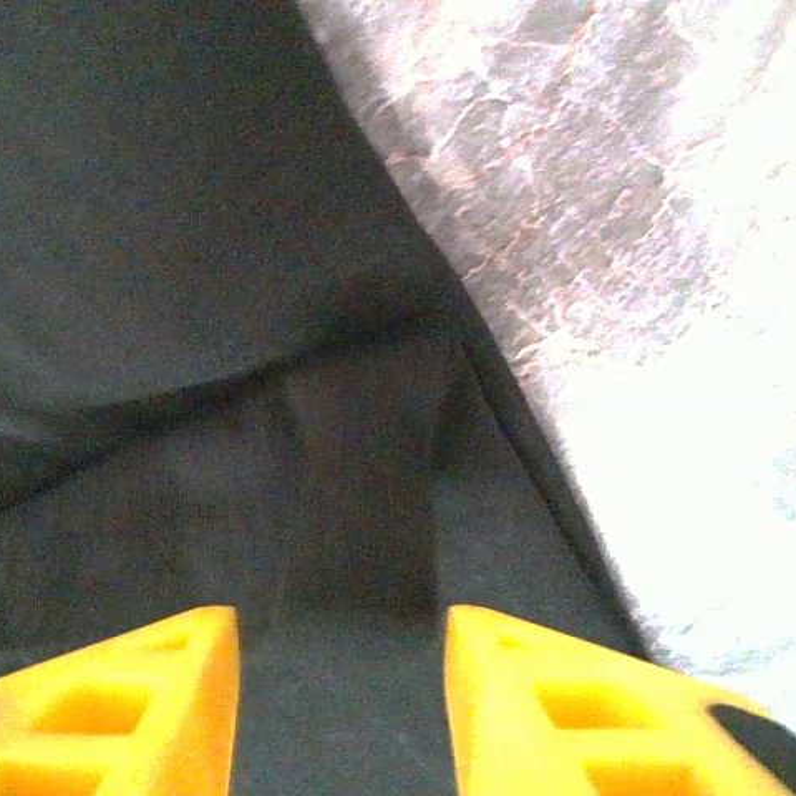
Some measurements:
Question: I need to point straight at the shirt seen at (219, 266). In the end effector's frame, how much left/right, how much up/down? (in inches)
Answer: Move the gripper 0.9 inches left and 1.6 inches up.

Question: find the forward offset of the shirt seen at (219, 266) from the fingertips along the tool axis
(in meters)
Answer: 0.052 meters along the approach axis.

